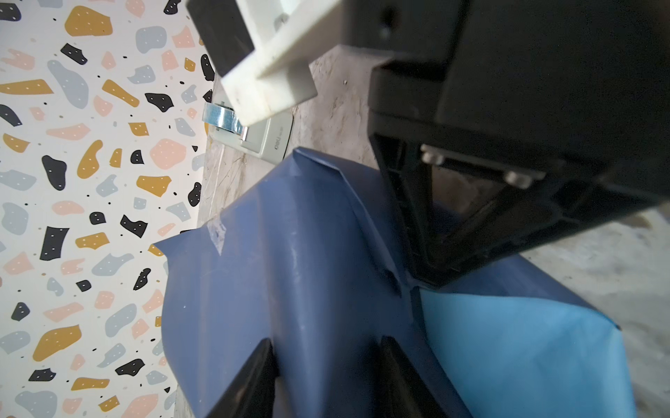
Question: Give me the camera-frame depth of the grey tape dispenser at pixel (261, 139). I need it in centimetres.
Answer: Somewhere near 23.0 cm.

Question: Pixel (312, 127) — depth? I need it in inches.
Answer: Roughly 8.5 in.

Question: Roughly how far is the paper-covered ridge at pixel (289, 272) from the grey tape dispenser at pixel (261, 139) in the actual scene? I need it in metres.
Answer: Estimated: 0.184 m.

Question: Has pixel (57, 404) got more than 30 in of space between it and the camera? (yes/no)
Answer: no

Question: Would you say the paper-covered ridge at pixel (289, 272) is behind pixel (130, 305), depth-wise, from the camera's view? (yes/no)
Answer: no

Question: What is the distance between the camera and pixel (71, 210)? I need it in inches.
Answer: 15.6 in, roughly.

